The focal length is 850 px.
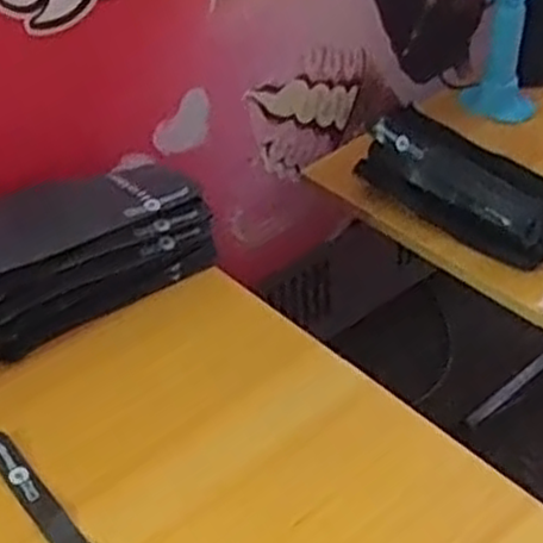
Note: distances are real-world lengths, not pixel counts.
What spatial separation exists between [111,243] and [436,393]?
815mm

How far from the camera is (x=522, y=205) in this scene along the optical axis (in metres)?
0.735

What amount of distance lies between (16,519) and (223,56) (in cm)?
46.5

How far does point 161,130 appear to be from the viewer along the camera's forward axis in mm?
815

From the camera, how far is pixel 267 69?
0.852 m

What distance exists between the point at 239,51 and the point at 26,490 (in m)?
0.454

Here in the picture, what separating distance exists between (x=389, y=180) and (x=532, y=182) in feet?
0.439

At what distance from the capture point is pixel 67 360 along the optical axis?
0.662 metres

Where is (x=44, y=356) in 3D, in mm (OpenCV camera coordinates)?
(-175, 66, 655)

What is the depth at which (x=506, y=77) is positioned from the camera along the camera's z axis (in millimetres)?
922

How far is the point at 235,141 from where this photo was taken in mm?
873

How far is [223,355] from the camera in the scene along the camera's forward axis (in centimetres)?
66.0

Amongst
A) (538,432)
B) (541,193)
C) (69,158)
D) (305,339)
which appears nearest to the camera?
(305,339)

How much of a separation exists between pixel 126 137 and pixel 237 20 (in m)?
0.148

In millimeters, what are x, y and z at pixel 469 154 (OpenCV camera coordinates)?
(178, -104, 781)

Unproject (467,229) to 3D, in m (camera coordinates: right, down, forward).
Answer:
(0.176, -0.037, 0.773)

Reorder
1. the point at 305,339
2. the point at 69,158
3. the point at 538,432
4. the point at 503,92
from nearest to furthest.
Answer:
1. the point at 305,339
2. the point at 69,158
3. the point at 503,92
4. the point at 538,432

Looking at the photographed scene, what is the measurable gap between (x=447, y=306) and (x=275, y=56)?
59.0 cm

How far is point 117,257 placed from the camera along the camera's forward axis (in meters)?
0.682

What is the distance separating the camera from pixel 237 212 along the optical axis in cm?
91.8

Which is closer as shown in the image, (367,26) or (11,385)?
(11,385)

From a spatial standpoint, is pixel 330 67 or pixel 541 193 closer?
pixel 541 193

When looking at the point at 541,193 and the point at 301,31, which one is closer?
the point at 541,193
